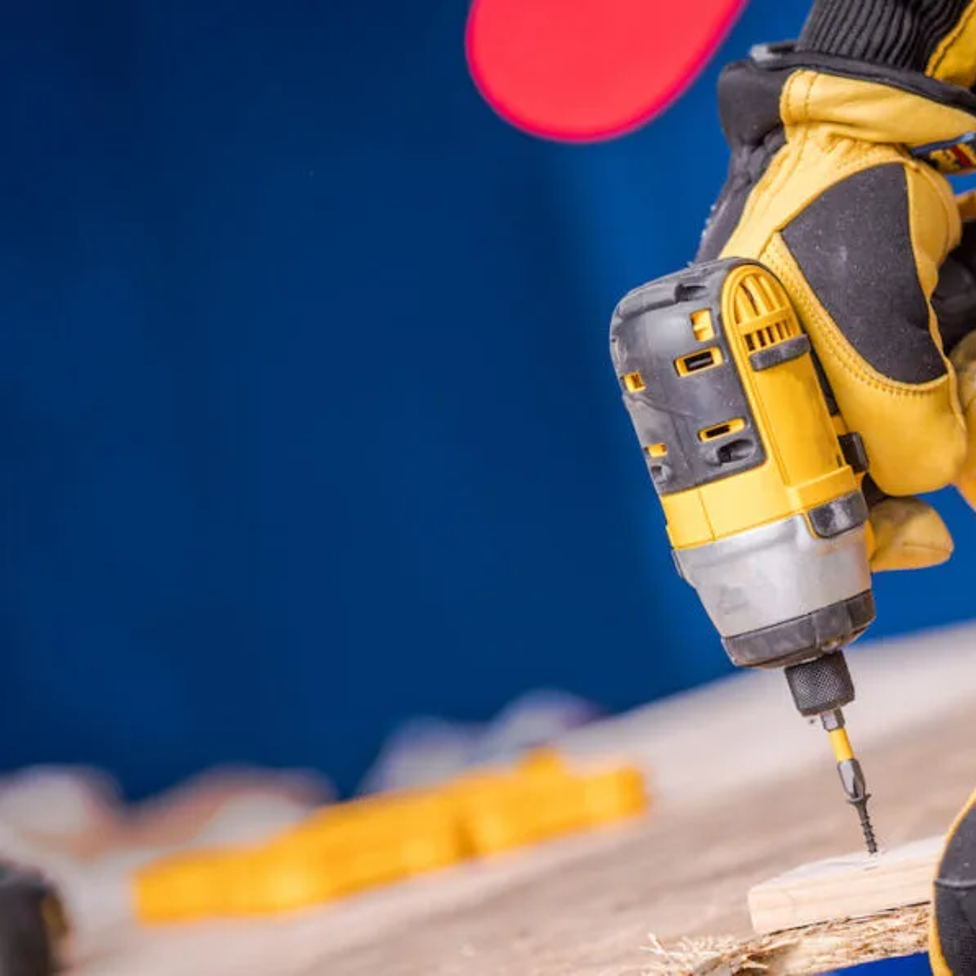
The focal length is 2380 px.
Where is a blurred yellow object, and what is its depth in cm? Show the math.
Location: (389, 841)
Endpoints: (138, 901), (640, 775)
Size in the image = sqrt((640 - 138)**2 + (901 - 775)**2) = 518 px
True size ~ 34.9 cm
Depth = focal length * true size / size in the image = 2380 * 34.9 / 518 = 160.4 cm
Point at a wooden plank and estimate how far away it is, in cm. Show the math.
Location: (846, 888)
Endpoints: (751, 913), (939, 857)
Size in the image = sqrt((939 - 751)**2 + (913 - 857)**2) = 196 px
True size ~ 7.5 cm
Depth = focal length * true size / size in the image = 2380 * 7.5 / 196 = 91.1 cm
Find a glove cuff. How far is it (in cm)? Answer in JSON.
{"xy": [855, 107], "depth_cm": 99.6}
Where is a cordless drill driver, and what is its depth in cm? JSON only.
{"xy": [808, 465], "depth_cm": 93.9}
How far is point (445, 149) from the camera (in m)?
2.043
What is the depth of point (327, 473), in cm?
193.9
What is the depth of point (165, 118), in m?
1.884
